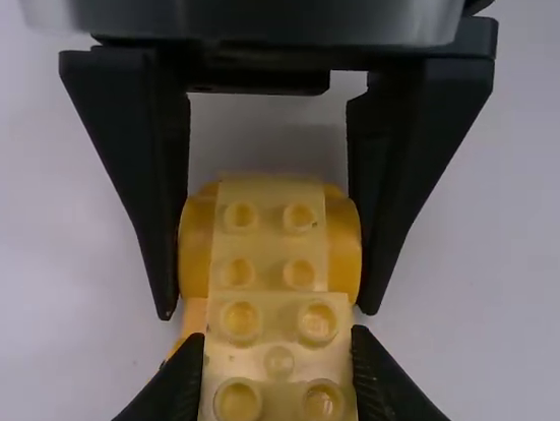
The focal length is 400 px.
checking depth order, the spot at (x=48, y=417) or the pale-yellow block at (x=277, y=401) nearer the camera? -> the pale-yellow block at (x=277, y=401)
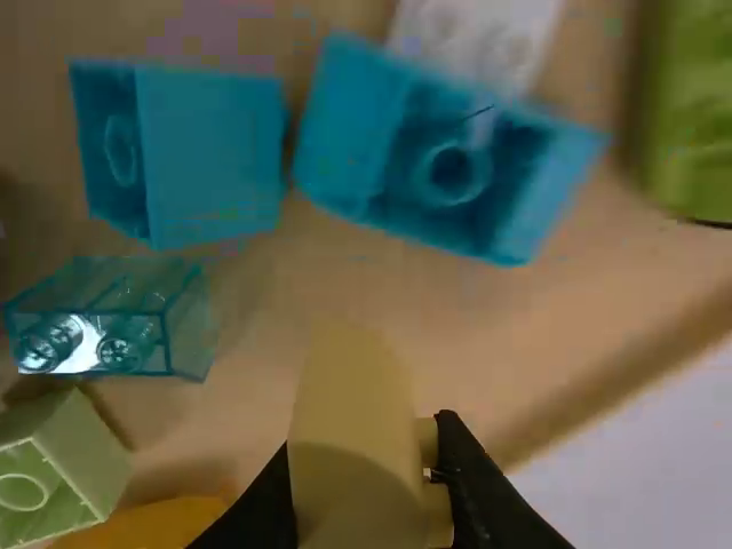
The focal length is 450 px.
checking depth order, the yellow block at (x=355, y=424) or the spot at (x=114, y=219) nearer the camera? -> the yellow block at (x=355, y=424)
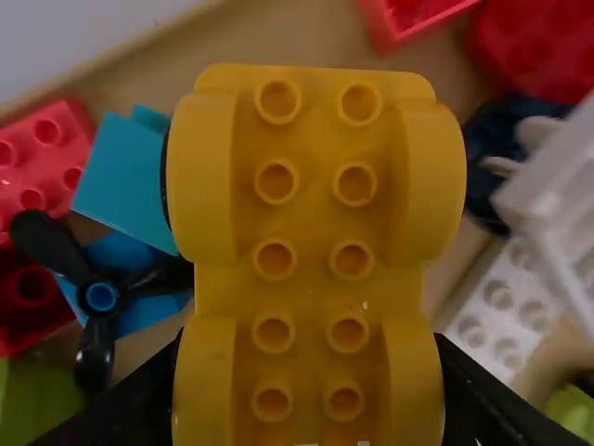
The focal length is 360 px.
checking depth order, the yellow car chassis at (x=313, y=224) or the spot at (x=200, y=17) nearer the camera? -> the yellow car chassis at (x=313, y=224)
